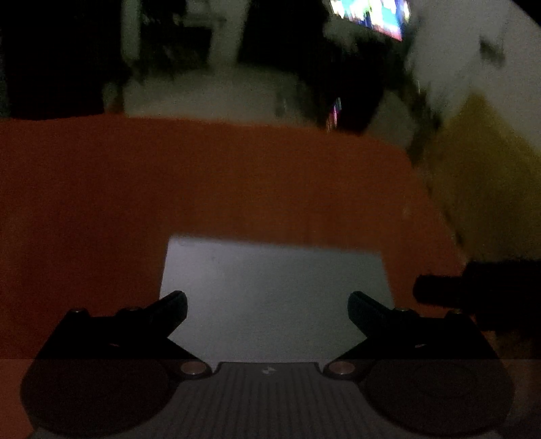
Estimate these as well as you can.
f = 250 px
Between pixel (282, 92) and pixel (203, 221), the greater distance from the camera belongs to pixel (282, 92).
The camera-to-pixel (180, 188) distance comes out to 22.1 inches.
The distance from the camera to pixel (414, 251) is 24.3 inches.
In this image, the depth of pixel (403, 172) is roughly 34.1 inches.
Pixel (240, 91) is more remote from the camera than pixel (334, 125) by 28.6 inches.
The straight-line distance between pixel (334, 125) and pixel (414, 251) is 50.8 inches.
